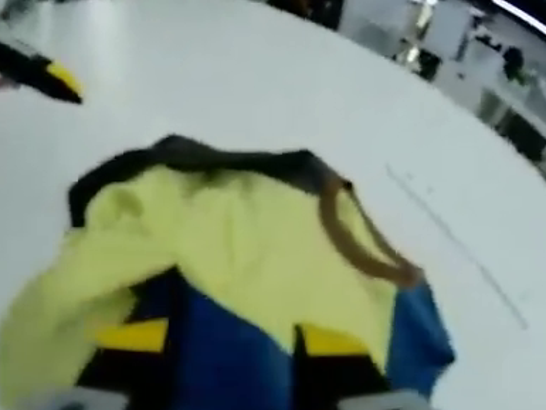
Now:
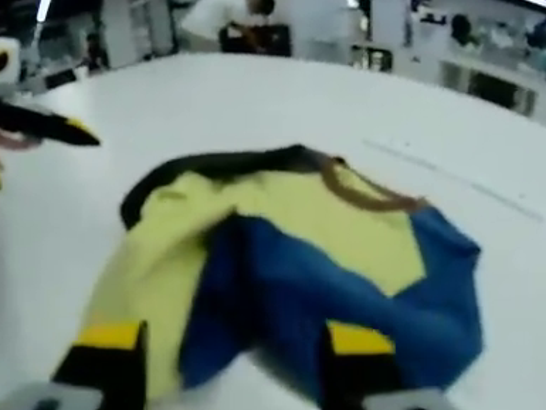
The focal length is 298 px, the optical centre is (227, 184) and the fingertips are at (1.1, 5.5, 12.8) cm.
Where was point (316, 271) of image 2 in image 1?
[256, 358]
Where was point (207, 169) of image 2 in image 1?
[187, 165]
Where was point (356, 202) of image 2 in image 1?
[347, 251]
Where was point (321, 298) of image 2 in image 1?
[253, 396]
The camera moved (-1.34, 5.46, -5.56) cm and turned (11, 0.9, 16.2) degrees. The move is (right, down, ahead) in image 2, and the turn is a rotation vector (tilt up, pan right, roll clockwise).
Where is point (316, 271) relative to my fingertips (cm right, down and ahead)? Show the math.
Match in image 1: (256, 358)
Lens distortion: too large to triangulate
Depth by eye ≈ 16.0 cm
Right of the camera ≈ 5.1 cm
Down from the camera ≈ 5.0 cm
From the fingertips = (right, down, depth) - fingertips = (5.1, 5.0, 16.0) - (1.1, 5.5, 12.8) = (4.0, -0.5, 3.2) cm
Would the fingertips close on that exact spot? no
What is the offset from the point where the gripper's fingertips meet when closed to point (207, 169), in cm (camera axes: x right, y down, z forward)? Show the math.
Match in image 1: (187, 165)
Lens distortion: small
Corrected for the turn = (187, 165) rotated by (-11, -0.9, -16.2) degrees = (186, 235)
Parallax in y = 235 - 169 = 66 px
Pixels from centre = 235 - 184 = 51 px
Depth = (focal length * move down - pixels from centre * move ahead) / parallax = (298 * 5.46 - 51 * (-5.56)) / 66 = (1627.08 - (-283.56)) / 66 = 1910.64 / 66 = 28.9 cm
Right of the camera = (x - centre x) * depth / focal length = (207 - 227) * 28.9 / 298 = -1.9 cm
Down from the camera = (y - centre y) * depth / focal length = (169 - 184) * 28.9 / 298 = -1.5 cm
From the fingertips = (right, down, depth) - fingertips = (-1.9, -1.5, 28.9) - (1.1, 5.5, 12.8) = (-3.0, -7.0, 16.1) cm
Would the fingertips close on that exact spot? no
